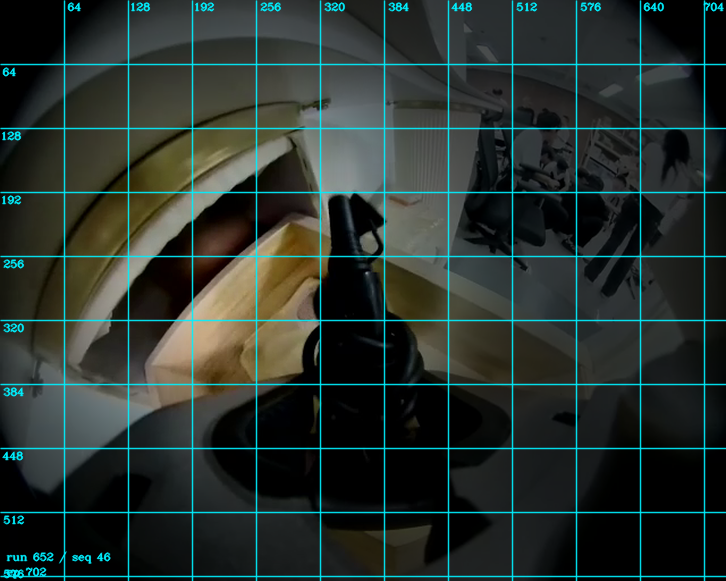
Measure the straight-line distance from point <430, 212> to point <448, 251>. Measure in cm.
31.7cm

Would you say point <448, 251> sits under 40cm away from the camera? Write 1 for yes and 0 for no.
0

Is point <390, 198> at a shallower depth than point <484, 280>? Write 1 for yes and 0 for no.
1

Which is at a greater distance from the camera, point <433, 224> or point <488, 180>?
point <488, 180>

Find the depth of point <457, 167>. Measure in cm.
46.3cm

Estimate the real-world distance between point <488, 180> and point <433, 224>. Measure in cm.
78.0cm

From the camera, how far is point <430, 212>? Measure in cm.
54.2cm

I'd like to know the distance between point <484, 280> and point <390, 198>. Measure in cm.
73.0cm

